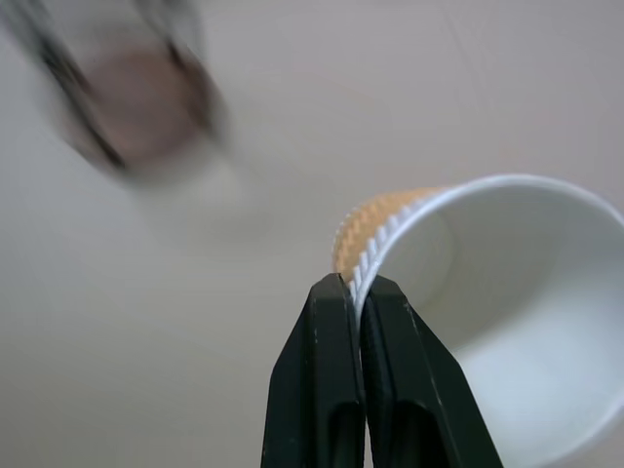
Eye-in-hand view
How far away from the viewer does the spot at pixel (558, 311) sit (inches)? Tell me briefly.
From the lens, the spot at pixel (558, 311) is about 4.1 inches away.
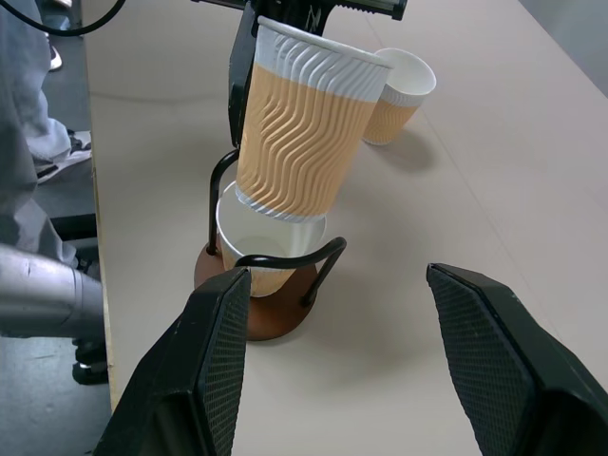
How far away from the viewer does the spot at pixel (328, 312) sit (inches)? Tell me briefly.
From the lens, the spot at pixel (328, 312) is about 12.1 inches away.
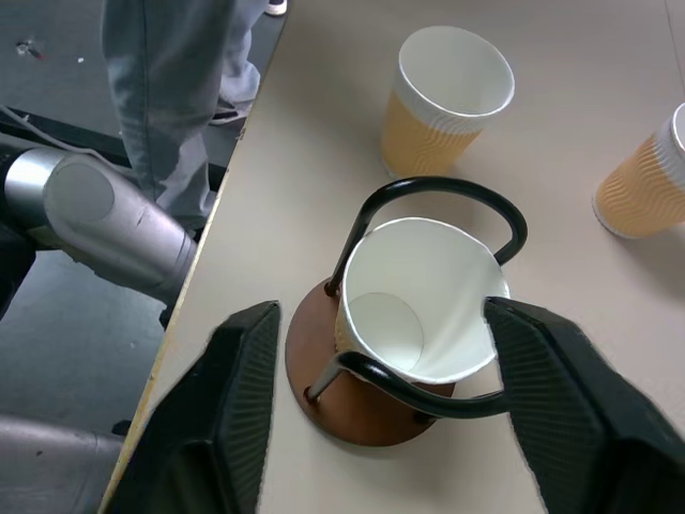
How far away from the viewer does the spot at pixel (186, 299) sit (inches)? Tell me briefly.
From the lens, the spot at pixel (186, 299) is about 9.7 inches away.
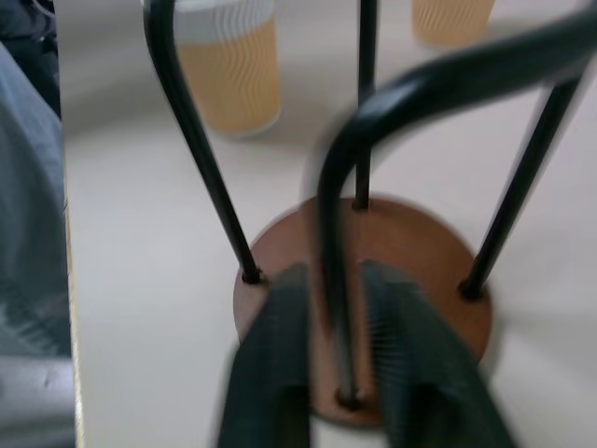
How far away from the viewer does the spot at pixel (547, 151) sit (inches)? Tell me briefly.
From the lens, the spot at pixel (547, 151) is about 3.6 inches away.
